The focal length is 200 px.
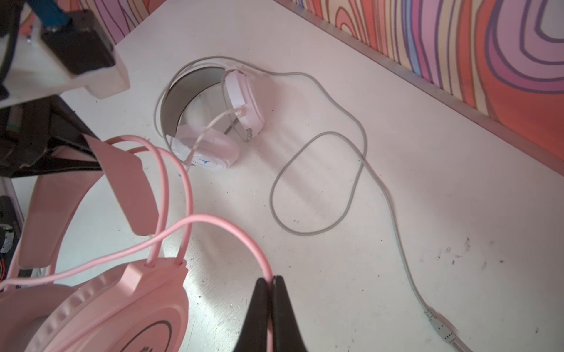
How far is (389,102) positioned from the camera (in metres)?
0.340

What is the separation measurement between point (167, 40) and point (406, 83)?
0.538 meters

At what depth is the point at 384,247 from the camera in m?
0.280

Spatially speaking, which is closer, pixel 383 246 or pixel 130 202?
pixel 130 202

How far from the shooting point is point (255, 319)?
0.212ft

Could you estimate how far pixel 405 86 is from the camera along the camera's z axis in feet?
1.126

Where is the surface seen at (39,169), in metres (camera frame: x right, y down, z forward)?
(-0.218, -0.005, 0.186)

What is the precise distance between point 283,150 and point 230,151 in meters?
0.098

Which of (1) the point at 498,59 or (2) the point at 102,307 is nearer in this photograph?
(2) the point at 102,307

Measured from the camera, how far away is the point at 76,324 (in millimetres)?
114

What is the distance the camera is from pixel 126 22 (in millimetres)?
556

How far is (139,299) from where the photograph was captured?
13.2cm

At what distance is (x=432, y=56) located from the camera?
0.329 metres

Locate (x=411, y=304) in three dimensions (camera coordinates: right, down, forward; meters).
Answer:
(0.183, 0.158, 0.256)

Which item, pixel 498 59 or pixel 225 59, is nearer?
pixel 498 59

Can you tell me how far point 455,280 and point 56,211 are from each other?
1.556ft

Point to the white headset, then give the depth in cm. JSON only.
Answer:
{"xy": [213, 145], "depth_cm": 27.9}

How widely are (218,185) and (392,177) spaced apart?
285 mm
